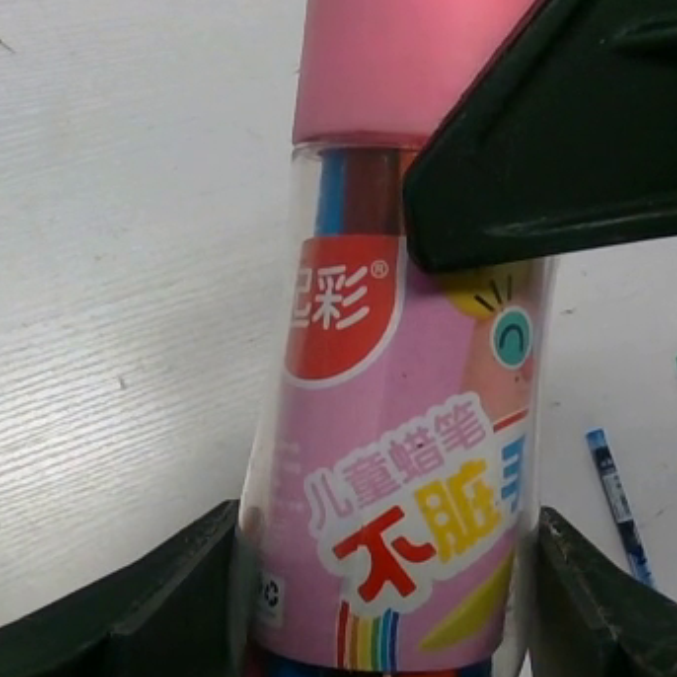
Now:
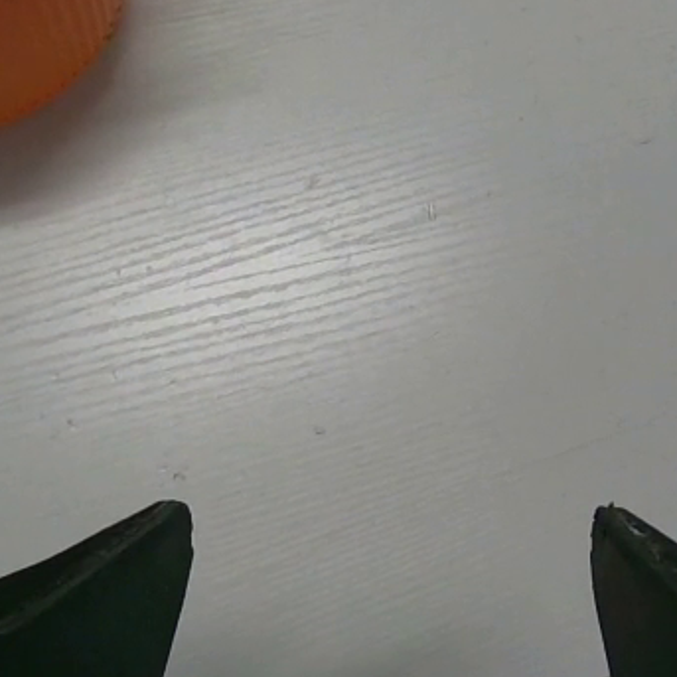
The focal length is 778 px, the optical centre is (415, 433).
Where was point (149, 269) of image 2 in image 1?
out of view
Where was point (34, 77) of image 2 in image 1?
out of view
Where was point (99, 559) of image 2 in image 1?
on the gripper
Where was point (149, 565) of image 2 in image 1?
on the gripper
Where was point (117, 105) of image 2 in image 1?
out of view
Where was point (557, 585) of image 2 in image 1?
out of view
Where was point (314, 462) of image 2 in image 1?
out of view
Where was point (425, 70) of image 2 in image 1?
hidden
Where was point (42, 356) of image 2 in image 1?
out of view
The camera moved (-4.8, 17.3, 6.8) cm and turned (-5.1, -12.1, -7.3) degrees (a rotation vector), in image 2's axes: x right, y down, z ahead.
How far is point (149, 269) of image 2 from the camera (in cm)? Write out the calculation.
Same point in image 1: out of view, so can't triangulate
Depth ≈ 28.7 cm
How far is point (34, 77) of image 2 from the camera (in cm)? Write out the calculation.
Same point in image 1: out of view, so can't triangulate
Depth ≈ 24.2 cm
